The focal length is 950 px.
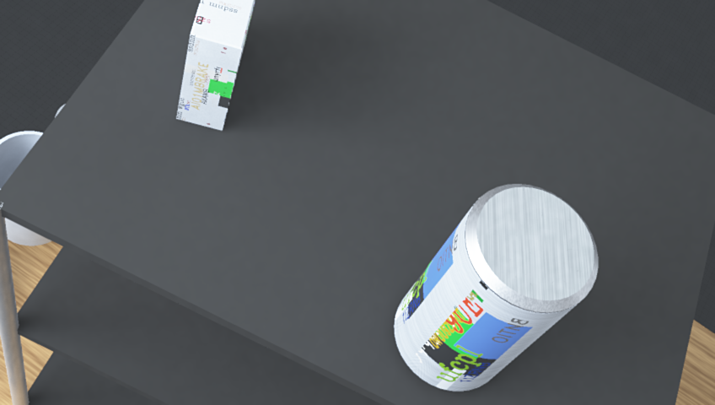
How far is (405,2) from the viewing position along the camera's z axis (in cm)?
65.4

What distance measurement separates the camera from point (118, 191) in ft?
1.74

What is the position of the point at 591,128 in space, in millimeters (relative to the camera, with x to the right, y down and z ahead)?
(158, -50, 641)

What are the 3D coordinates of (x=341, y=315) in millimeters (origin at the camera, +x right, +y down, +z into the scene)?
(-9, 63, 527)

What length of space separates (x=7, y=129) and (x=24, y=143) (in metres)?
0.99

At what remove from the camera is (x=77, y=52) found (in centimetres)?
189.1

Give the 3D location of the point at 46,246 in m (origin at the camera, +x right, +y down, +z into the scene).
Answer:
(-0.291, 0.041, 0.887)

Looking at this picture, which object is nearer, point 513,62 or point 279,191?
point 279,191

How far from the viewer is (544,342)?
55.2cm

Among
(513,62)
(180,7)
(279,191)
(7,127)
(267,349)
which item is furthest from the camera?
(7,127)

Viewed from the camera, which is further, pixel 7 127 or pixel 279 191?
pixel 7 127

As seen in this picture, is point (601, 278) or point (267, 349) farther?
point (267, 349)

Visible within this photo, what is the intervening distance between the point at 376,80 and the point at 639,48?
1.85 m

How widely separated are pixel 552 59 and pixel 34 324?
1.331 feet

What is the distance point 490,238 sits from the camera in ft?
1.41

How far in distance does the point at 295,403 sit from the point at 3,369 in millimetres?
298

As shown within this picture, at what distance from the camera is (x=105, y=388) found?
2.720 feet

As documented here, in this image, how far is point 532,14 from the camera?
2.27 metres

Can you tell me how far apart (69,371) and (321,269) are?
387 millimetres

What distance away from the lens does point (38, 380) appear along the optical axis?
81.7 centimetres

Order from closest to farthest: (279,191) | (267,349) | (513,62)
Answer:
(279,191) → (513,62) → (267,349)

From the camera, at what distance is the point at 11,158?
86.3 centimetres

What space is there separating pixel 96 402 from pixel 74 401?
1.8 cm
